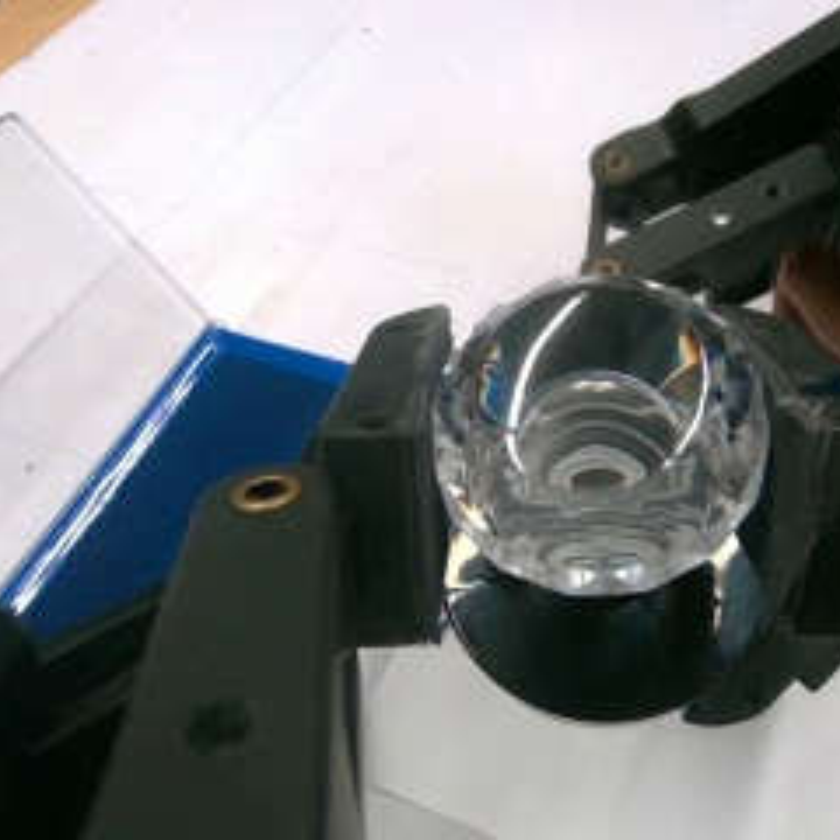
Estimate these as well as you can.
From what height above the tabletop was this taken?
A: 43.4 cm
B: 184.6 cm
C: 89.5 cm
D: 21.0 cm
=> D: 21.0 cm
